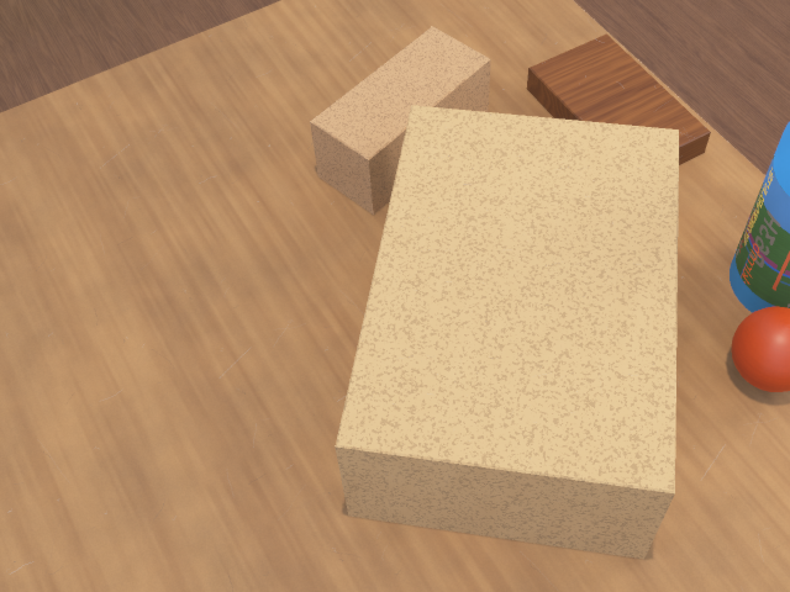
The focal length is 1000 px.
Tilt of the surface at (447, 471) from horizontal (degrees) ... 90 deg
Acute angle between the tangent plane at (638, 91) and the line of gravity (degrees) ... 90 deg
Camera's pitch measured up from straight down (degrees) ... 35 deg
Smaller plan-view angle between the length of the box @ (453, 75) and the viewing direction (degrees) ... 46 deg
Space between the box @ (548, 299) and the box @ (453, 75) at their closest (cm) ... 1 cm
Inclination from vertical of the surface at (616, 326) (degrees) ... 90 deg
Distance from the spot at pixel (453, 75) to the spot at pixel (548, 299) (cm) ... 18 cm
